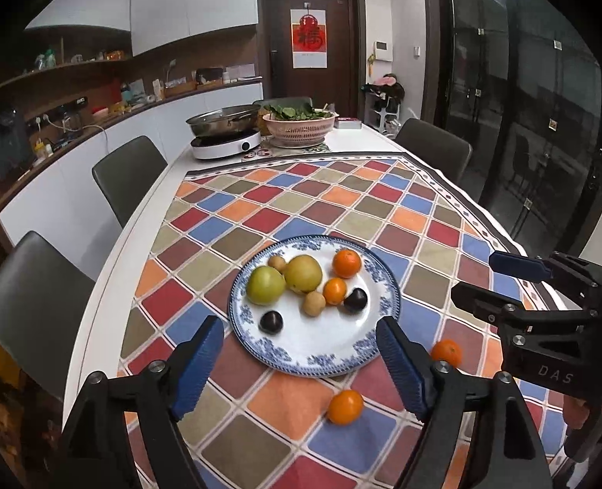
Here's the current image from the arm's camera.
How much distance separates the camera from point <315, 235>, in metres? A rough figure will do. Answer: Estimated at 0.38 m.
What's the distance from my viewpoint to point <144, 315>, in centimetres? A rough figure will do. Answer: I'd estimate 28 cm.
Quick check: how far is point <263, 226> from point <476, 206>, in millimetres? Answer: They're about 523 mm apart.
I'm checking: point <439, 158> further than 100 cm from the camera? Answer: no
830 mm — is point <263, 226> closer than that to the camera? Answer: yes
